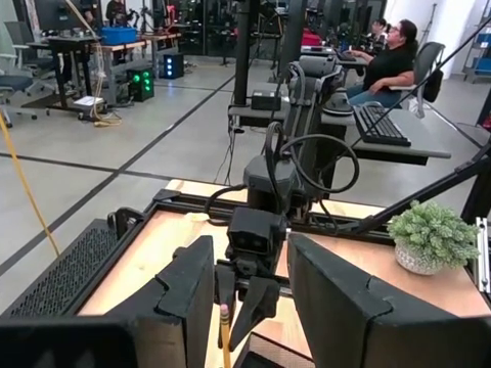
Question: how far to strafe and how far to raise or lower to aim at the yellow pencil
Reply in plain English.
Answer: Adjust 6 millimetres to the left and 181 millimetres down.

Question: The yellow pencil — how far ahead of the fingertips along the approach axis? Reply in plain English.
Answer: Close to 170 millimetres.

